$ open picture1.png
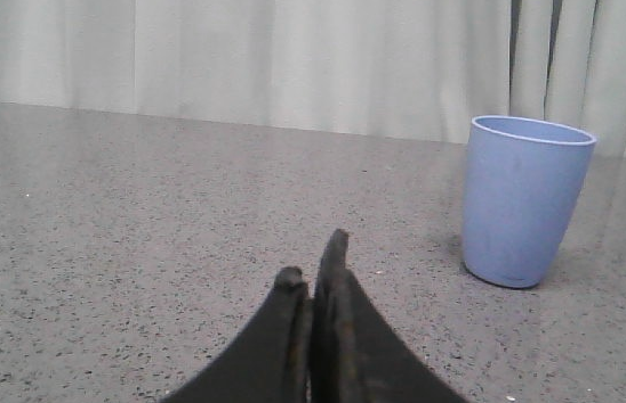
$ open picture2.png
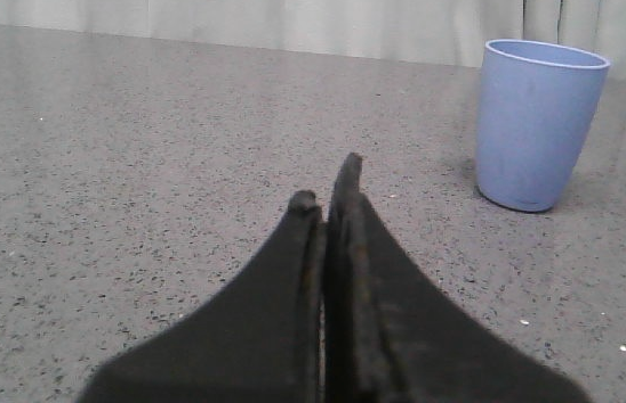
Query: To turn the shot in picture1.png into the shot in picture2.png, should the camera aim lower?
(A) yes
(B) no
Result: A
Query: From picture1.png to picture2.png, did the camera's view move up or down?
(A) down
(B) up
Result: A
